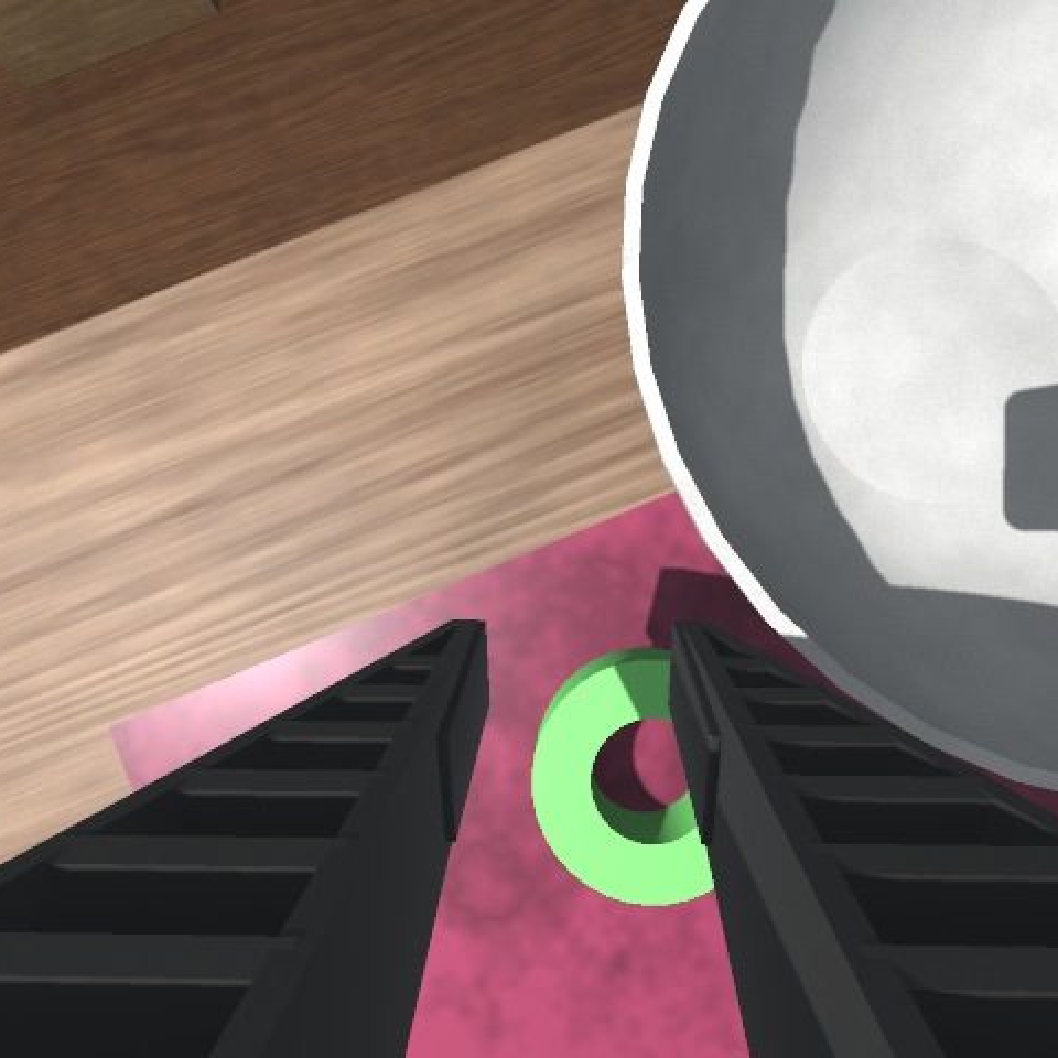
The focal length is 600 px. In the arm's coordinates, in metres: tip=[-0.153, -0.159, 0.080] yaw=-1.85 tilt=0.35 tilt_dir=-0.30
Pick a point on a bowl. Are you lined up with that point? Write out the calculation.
Bowl: pixel (981, 364)
Going straight down, the gripper lands at: (577, 621)
Offset right in the image ≈ 0.116 m
Offset up in the image ≈ 0.075 m
Image right, in the arm's axes = (cos(yaw), sin(yaw)) = (cos(-1.85), sin(-1.85)) = (-0.276, -0.961)
Image up, in the arm's axes = (-sin(yaw), cos(yaw)) = (0.961, -0.276)
Move = offset right * image right + offset up * image up = 0.116 * (-0.276, -0.961) + 0.075 * (0.961, -0.276) = (0.040, -0.132) m
Target = tip + move = (-0.153, -0.159) + (0.040, -0.132) = (-0.113, -0.291) m
Distance to move = sqrt(0.040^2 + (-0.132)^2) = 0.138 m
Lined up (within 0.02 m)? 0.138 >= 0.02, so no
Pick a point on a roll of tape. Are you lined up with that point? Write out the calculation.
Roll of tape: pixel (609, 829)
Going straight down, the gripper lands at: (577, 621)
Offset right in the image ≈ 0.008 m
Offset up in the image ≈ -0.051 m
Image right, in the arm's axes = (cos(yaw), sin(yaw)) = (cos(-1.85), sin(-1.85)) = (-0.276, -0.961)
Image up, in the arm's axes = (-sin(yaw), cos(yaw)) = (0.961, -0.276)
Move = offset right * image right + offset up * image up = 0.008 * (-0.276, -0.961) + (-0.051) * (0.961, -0.276) = (-0.051, 0.006) m
Target = tip + move = (-0.153, -0.159) + (-0.051, 0.006) = (-0.204, -0.153) m
Distance to move = sqrt((-0.051)^2 + 0.006^2) = 0.051 m
Lined up (within 0.02 m)? 0.051 >= 0.02, so no
